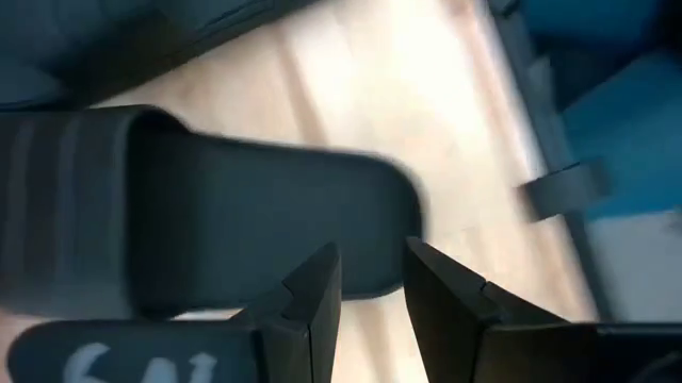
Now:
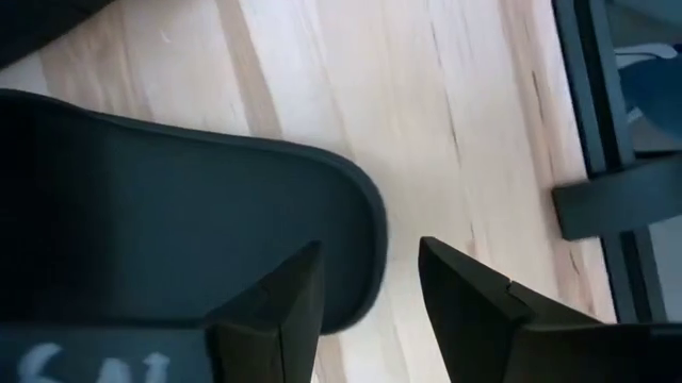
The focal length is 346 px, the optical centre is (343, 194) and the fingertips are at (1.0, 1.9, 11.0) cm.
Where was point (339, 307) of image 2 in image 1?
[380, 280]
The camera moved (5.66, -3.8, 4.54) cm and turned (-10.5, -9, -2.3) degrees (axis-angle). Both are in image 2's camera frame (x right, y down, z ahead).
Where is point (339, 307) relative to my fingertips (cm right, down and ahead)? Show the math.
In image 1: (380, 280)
Lens distortion: small
Corrected for the turn = (380, 280) rotated by (10.5, 9, 2.3) degrees = (432, 219)
Parallax in x = 432 - 339 = 93 px
Pixels from centre = 432 - 343 = 89 px
Depth = (focal length * move right - pixels from centre * move ahead) / parallax = (346 * 5.66 - 89 * 4.54) / 93 = (1958.36 - 404.06) / 93 = 1554.3 / 93 = 16.7 cm
Right of the camera = (x - centre x) * depth / focal length = (339 - 343) * 16.7 / 346 = -0.2 cm
Down from the camera = (y - centre y) * depth / focal length = (307 - 194) * 16.7 / 346 = 5.5 cm
From the fingertips = (right, down, depth) - fingertips = (-0.2, 5.5, 16.7) - (1.0, 1.9, 11.0) = (-1.2, 3.6, 5.7) cm
Between the fingers? no
